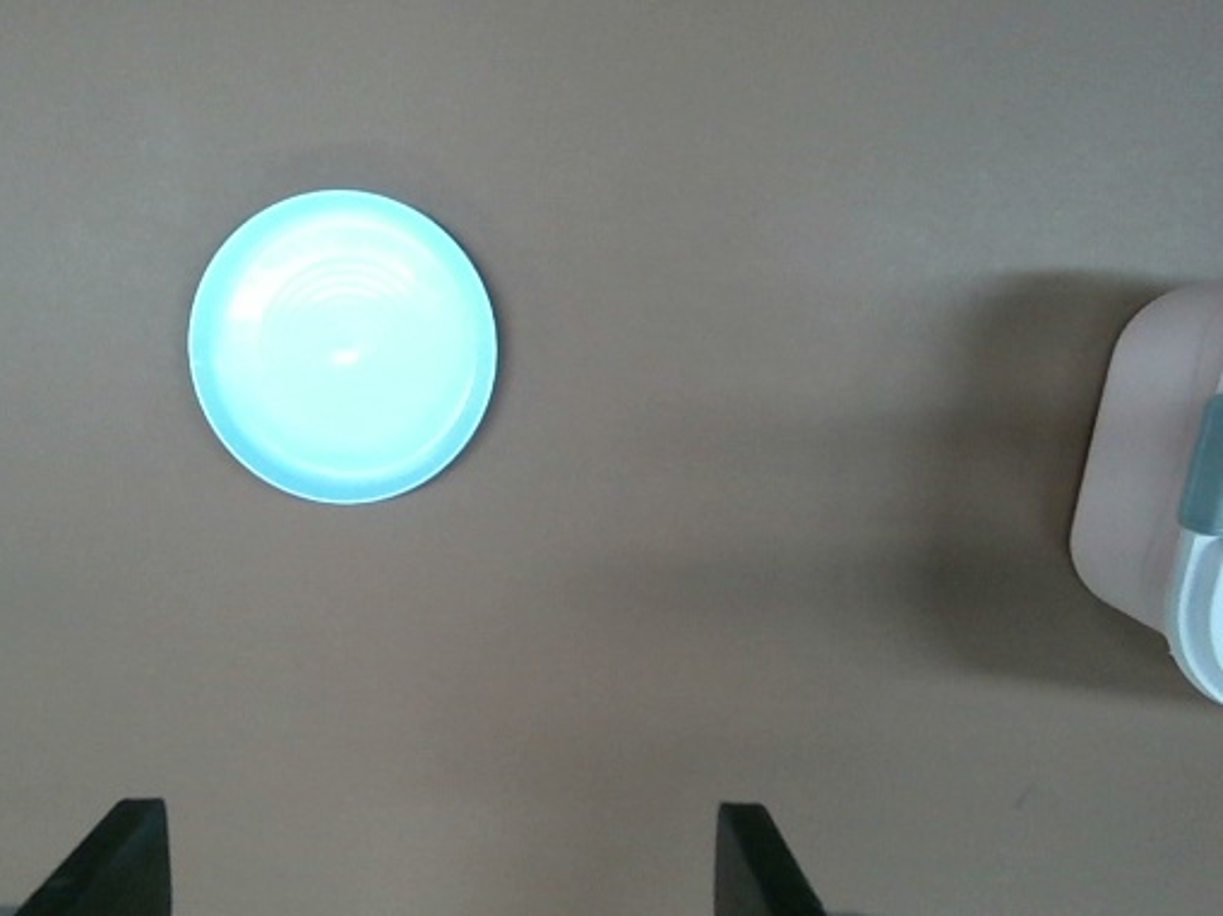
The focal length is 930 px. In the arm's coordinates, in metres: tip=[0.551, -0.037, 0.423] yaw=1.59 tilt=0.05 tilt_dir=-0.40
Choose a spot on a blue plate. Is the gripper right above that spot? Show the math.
Blue plate: at (339, 325)
Going straight down, the gripper lands at: (499, 508)
Error right in the picture ~ -0.094 m
Error up in the picture ~ 0.115 m
Picture right, in the arm's axes = (cos(yaw), sin(yaw)) = (cos(1.59), sin(1.59)) = (-0.019, 1.000)
Picture up, in the arm's axes = (-sin(yaw), cos(yaw)) = (-1.000, -0.019)
Move = error right * picture right + error up * picture up = -0.094 * (-0.019, 1.000) + 0.115 * (-1.000, -0.019) = (-0.113, -0.096) m
Target = tip + move = (0.551, -0.037) + (-0.113, -0.096) = (0.438, -0.133) m
Distance to move = sqrt((-0.113)**2 + (-0.096)**2) = 0.148 m
Lined up (within 0.02 m)? 0.148 >= 0.02, so no
